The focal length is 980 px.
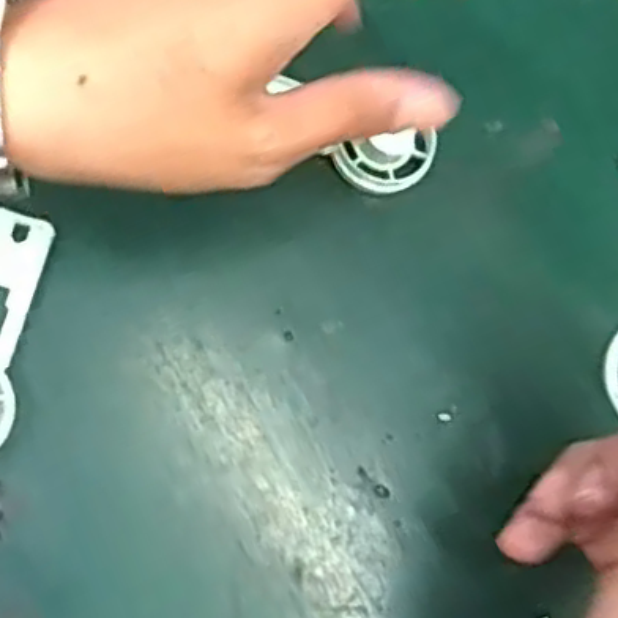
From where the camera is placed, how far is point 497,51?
0.415m

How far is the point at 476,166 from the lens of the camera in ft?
1.327

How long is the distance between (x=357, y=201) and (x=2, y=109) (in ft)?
0.584

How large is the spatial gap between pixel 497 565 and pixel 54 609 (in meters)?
0.158

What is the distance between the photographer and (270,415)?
0.375m

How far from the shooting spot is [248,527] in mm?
369

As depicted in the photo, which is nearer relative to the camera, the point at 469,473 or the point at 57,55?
the point at 57,55

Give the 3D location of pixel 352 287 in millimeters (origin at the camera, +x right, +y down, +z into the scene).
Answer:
(16, -9, 392)

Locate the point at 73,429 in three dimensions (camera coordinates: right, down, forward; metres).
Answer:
(-0.087, 0.044, 0.364)

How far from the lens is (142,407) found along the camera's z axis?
0.369m

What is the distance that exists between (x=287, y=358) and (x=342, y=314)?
0.092 ft

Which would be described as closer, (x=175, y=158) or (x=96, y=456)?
(x=175, y=158)

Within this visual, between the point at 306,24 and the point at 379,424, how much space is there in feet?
0.543

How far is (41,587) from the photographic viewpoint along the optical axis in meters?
0.354

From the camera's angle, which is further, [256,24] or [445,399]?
[445,399]

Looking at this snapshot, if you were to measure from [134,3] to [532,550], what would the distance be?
20.2cm

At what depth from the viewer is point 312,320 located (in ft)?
1.267

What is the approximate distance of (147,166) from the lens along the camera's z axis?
0.272 m

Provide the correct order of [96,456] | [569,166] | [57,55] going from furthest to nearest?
[569,166] → [96,456] → [57,55]

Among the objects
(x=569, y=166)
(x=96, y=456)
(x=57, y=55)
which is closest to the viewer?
(x=57, y=55)

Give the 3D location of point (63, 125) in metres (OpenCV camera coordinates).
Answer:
(-0.066, -0.049, 0.255)

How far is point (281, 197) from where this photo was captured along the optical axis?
39.3 centimetres

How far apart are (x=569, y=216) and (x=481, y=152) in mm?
42
